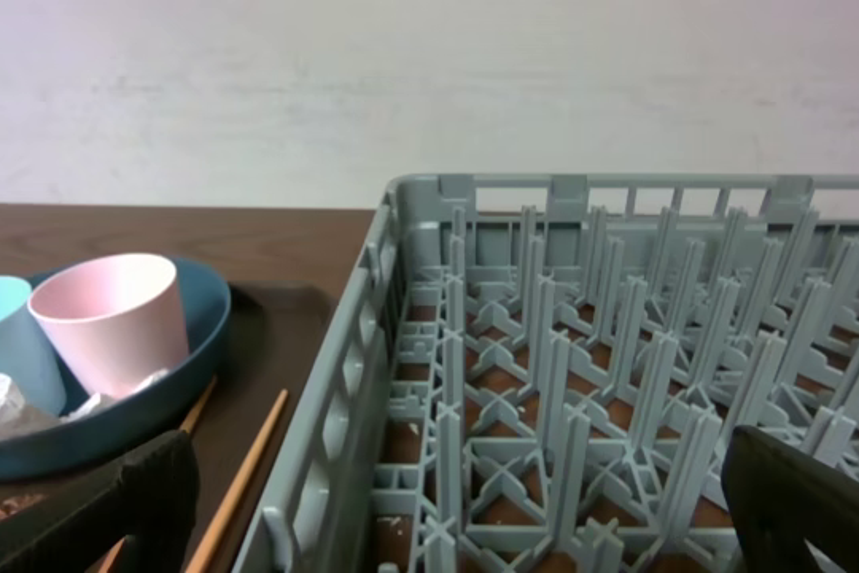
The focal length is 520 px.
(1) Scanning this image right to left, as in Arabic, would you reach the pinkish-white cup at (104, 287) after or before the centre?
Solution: after
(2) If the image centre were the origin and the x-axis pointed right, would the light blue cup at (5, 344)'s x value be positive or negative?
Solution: negative
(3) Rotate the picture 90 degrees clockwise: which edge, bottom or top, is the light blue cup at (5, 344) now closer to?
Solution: top
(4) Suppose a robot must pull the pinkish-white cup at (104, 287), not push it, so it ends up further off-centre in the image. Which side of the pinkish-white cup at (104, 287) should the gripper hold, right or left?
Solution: left
